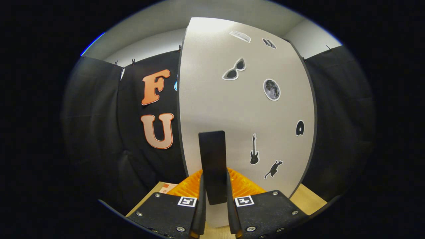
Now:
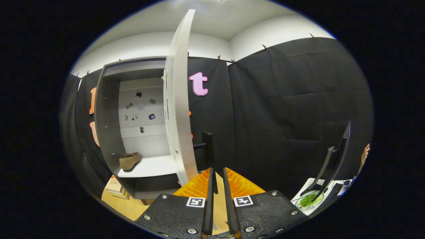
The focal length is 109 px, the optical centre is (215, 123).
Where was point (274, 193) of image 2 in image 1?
on the gripper
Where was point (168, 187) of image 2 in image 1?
hidden
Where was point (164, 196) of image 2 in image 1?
on the gripper
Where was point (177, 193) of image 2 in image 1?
on the gripper
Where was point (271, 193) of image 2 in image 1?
on the gripper
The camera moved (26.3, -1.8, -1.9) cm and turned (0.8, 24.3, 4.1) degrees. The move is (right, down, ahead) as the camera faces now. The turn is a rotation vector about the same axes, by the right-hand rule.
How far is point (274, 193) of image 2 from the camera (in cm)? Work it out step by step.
Match in image 1: it moves with the camera, so can't triangulate
Depth: about 6.4 cm
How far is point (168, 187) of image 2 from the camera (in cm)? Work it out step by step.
Match in image 1: hidden, so can't triangulate
Depth: about 48.8 cm
